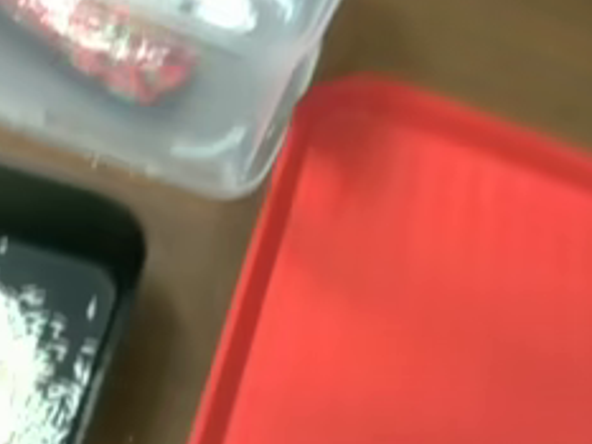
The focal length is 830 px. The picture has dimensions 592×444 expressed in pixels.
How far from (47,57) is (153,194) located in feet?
0.254

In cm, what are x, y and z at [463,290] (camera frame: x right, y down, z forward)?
(8.3, 3.4, 40.3)

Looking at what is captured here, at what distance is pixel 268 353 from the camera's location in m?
0.360

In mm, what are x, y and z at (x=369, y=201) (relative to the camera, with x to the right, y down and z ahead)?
(38, -10, 421)

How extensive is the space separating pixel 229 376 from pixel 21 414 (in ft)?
0.265

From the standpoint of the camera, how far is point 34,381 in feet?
1.073

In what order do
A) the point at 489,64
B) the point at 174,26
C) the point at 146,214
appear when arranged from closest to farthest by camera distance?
the point at 174,26 → the point at 146,214 → the point at 489,64

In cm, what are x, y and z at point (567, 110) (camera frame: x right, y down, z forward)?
(16.8, -6.9, 50.3)

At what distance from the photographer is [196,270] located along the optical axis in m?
0.377

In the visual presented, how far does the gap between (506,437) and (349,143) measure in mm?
172

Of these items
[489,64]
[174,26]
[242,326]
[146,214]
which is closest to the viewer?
[174,26]

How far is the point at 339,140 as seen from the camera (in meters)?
0.439

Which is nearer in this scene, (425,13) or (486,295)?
(486,295)

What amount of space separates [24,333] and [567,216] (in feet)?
0.936

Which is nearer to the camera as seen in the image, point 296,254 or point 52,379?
point 52,379

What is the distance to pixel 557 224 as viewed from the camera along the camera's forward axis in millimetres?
444

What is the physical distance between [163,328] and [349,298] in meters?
0.087

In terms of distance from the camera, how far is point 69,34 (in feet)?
1.278

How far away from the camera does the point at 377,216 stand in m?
0.416

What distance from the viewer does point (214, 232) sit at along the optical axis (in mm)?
391

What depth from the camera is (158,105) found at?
1.345 feet

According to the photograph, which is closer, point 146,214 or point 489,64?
point 146,214

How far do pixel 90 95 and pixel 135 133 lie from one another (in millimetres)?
28
